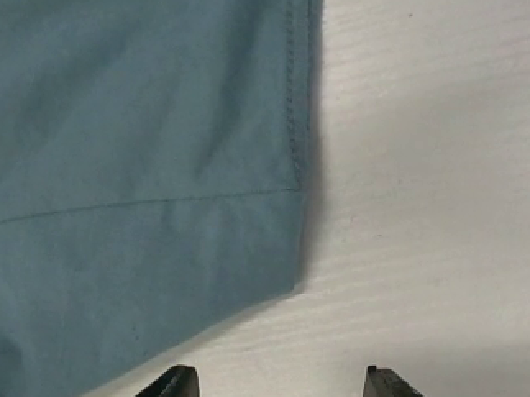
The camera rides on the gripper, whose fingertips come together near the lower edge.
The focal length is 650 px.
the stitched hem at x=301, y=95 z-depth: 19 cm
